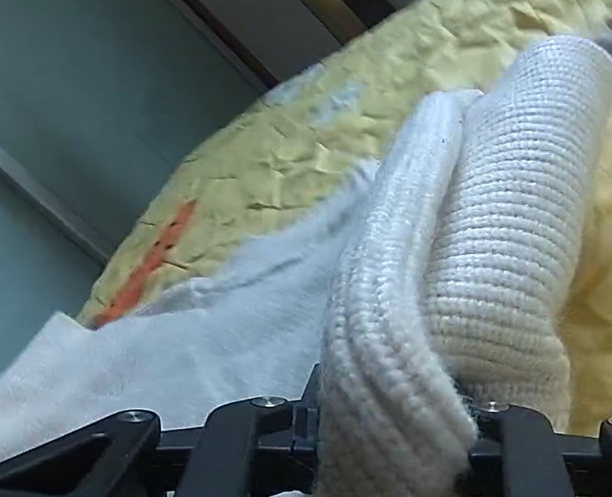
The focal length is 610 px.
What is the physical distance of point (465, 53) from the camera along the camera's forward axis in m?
0.456

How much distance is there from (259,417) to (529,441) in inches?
1.65

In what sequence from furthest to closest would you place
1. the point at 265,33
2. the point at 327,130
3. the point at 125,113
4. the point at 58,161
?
the point at 265,33 > the point at 125,113 > the point at 58,161 > the point at 327,130

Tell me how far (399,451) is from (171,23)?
1655 millimetres

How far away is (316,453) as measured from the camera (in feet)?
0.317

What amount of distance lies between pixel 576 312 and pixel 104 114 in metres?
1.271

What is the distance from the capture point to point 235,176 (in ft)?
2.241

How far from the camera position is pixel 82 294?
1158 mm

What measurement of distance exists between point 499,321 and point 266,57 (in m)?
1.701

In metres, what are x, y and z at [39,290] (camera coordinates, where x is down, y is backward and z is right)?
(0.082, -1.098, -0.512)

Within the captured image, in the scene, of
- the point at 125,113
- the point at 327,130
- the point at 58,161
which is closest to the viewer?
the point at 327,130

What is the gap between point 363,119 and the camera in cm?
52.0

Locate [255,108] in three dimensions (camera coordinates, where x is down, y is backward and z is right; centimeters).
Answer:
(-19.8, -85.5, -7.4)

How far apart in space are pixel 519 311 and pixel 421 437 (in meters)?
0.038

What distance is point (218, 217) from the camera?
61.5cm

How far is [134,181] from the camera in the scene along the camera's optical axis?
4.305 ft

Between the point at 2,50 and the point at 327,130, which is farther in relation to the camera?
the point at 2,50

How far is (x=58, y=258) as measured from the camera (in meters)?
1.147

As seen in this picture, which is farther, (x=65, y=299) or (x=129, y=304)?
(x=65, y=299)

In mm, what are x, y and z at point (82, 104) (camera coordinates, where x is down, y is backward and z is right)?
(-313, -1273, -499)

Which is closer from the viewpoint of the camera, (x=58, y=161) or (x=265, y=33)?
(x=58, y=161)

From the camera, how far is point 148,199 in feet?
4.334

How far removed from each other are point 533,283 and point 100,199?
1.212 m
